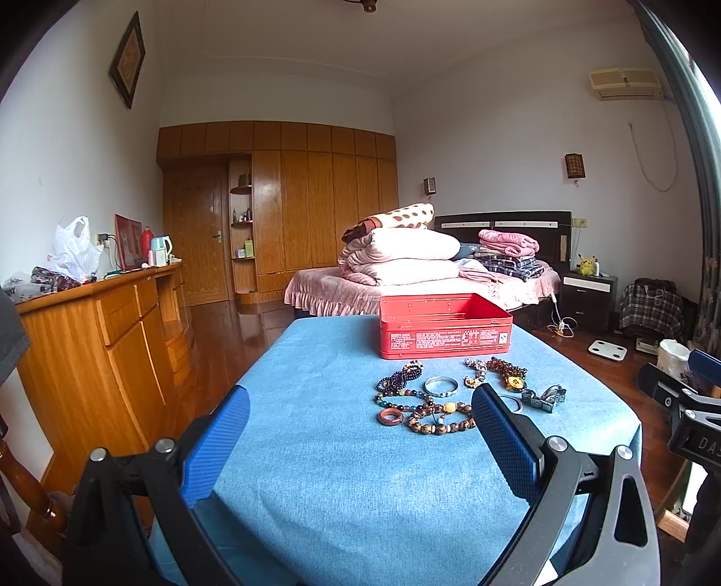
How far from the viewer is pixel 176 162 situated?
9.013ft

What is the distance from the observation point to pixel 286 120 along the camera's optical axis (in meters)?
3.158

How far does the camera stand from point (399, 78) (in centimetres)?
316.8

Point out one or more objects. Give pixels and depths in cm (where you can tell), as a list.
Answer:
- wooden sideboard (113,325)
- yellow pendant (516,383): 34.2 cm
- open red tin box (444,331): 46.0 cm
- silver bangle (440,386)
- metal watch (545,399): 27.7 cm
- reddish ring (391,416)

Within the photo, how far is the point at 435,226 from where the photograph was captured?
361.0 cm

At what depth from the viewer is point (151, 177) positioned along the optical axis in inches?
94.52

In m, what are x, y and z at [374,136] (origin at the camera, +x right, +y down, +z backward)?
(0.222, -2.736, -3.829)

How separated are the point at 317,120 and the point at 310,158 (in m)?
0.667

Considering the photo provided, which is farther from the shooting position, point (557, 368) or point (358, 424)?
point (557, 368)

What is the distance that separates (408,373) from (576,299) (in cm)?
221.7

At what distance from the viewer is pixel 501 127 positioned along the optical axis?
237.7 cm

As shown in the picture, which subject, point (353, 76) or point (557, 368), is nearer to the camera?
point (557, 368)

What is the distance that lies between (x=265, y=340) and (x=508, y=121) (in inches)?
134.35

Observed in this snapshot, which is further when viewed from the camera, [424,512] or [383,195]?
[383,195]

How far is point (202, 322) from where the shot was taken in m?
2.754

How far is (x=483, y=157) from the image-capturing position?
2.720m

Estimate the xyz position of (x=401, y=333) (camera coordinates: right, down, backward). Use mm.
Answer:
(69, 44, -466)

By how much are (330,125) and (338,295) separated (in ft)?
10.420
